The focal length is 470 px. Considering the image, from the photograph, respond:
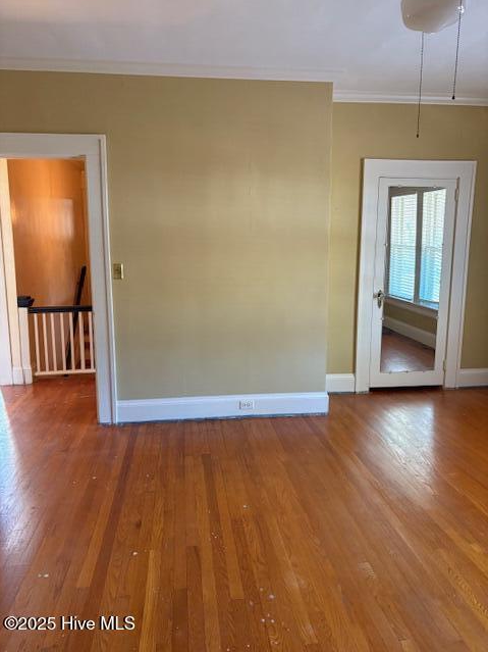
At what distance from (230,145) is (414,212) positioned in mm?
1965

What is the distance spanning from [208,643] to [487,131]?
4.79 metres

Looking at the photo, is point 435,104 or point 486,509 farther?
point 435,104

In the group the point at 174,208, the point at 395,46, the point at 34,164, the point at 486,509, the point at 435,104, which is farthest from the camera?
the point at 34,164

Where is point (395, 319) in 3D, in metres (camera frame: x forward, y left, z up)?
(4.61, -1.50, 0.06)

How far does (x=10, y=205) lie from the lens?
483cm

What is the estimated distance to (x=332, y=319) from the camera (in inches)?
178

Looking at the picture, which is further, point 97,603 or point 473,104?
point 473,104

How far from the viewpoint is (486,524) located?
251cm

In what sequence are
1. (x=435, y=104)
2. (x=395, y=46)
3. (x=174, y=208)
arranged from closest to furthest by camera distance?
(x=395, y=46)
(x=174, y=208)
(x=435, y=104)

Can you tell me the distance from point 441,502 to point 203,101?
3251 millimetres

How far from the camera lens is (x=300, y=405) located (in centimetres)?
407

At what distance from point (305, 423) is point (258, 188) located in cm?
197

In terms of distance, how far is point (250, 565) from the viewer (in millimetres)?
2204

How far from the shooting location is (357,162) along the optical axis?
4.34 m

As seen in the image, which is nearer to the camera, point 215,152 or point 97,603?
point 97,603

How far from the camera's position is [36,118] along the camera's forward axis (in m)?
3.48

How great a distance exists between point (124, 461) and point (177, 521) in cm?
84

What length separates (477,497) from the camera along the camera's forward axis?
2.78m

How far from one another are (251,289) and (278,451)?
1325 mm

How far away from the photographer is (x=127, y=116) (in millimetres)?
3550

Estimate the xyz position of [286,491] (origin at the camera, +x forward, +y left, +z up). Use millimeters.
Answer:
(2855, -262, -1010)

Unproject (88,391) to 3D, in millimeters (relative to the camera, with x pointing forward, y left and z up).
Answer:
(4745, 1586, -663)
